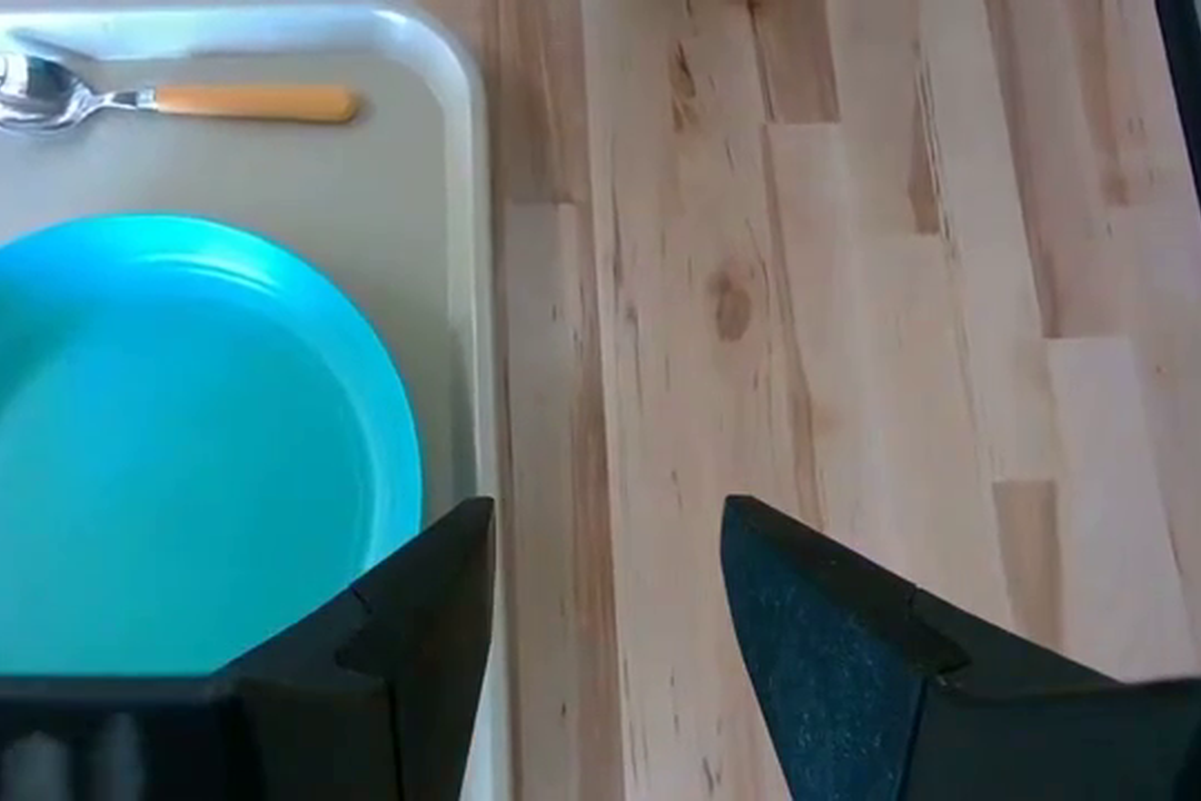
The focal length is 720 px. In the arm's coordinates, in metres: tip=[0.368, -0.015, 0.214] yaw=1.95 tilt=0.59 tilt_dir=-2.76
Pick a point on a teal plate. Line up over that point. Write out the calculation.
Teal plate: at (130, 468)
Going straight down, the gripper lands at: (576, 565)
Offset right in the picture ≈ -0.201 m
Offset up in the picture ≈ 0.041 m
Picture right, in the arm's axes = (cos(yaw), sin(yaw)) = (cos(1.95), sin(1.95)) = (-0.370, 0.929)
Picture up, in the arm's axes = (-sin(yaw), cos(yaw)) = (-0.929, -0.370)
Move = offset right · picture right + offset up · picture up = -0.201 · (-0.370, 0.929) + 0.041 · (-0.929, -0.370) = (0.036, -0.202) m
New position = tip + move = (0.368, -0.015) + (0.036, -0.202) = (0.404, -0.217) m
Length of the move = √(0.036² + (-0.202)²) = 0.205 m
Already lined up (within 0.02 m)? 0.205 ≥ 0.02, so no
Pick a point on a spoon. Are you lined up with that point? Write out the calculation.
Spoon: at (21, 92)
Going straight down, the gripper lands at: (576, 565)
Offset right in the picture ≈ -0.265 m
Offset up in the picture ≈ 0.219 m
Picture right, in the arm's axes = (cos(yaw), sin(yaw)) = (cos(1.95), sin(1.95)) = (-0.370, 0.929)
Picture up, in the arm's axes = (-sin(yaw), cos(yaw)) = (-0.929, -0.370)
Move = offset right · picture right + offset up · picture up = -0.265 · (-0.370, 0.929) + 0.219 · (-0.929, -0.370) = (-0.105, -0.327) m
New position = tip + move = (0.368, -0.015) + (-0.105, -0.327) = (0.263, -0.342) m
Length of the move = √((-0.105)² + (-0.327)²) = 0.343 m
Lined up (within 0.02 m)? 0.343 ≥ 0.02, so no
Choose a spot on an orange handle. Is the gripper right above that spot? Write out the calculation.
Orange handle: at (296, 103)
Going straight down, the gripper lands at: (576, 565)
Offset right in the picture ≈ -0.138 m
Offset up in the picture ≈ 0.223 m
Picture right, in the arm's axes = (cos(yaw), sin(yaw)) = (cos(1.95), sin(1.95)) = (-0.370, 0.929)
Picture up, in the arm's axes = (-sin(yaw), cos(yaw)) = (-0.929, -0.370)
Move = offset right · picture right + offset up · picture up = -0.138 · (-0.370, 0.929) + 0.223 · (-0.929, -0.370) = (-0.156, -0.211) m
New position = tip + move = (0.368, -0.015) + (-0.156, -0.211) = (0.212, -0.226) m
Length of the move = √((-0.156)² + (-0.211)²) = 0.262 m
Lined up (within 0.02 m)? 0.262 ≥ 0.02, so no
